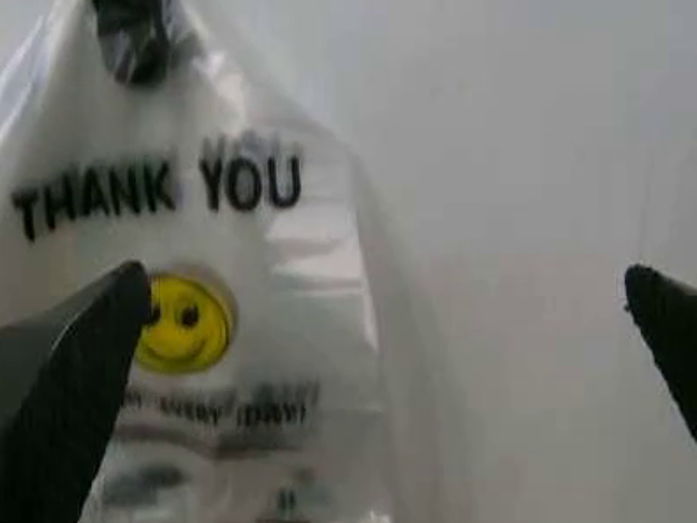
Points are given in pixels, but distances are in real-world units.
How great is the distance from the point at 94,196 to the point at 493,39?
1.067ft

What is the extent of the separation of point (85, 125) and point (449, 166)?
28.4 cm

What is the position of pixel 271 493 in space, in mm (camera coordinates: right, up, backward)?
(-63, -142, -460)

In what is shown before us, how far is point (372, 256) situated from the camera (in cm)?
46.9

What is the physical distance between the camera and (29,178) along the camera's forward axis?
0.406m

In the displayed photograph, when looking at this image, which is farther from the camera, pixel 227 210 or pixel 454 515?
pixel 454 515

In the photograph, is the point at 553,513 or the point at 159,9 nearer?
the point at 159,9

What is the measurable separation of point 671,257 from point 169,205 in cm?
40.6

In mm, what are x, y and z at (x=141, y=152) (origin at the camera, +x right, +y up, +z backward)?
(-164, 64, -443)

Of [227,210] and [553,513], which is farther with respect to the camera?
[553,513]

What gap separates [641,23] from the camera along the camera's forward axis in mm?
440

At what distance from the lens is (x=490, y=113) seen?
0.449m

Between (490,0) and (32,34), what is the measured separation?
0.345m

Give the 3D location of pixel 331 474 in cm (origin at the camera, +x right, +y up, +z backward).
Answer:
(-1.4, -12.6, -45.0)

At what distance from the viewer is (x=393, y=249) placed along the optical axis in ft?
1.535

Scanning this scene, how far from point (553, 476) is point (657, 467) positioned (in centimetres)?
9.2

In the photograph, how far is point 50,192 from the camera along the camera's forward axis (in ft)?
1.386

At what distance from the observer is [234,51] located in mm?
430

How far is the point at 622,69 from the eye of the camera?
1.462 ft

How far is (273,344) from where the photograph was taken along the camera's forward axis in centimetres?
42.9

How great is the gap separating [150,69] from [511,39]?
0.274 m
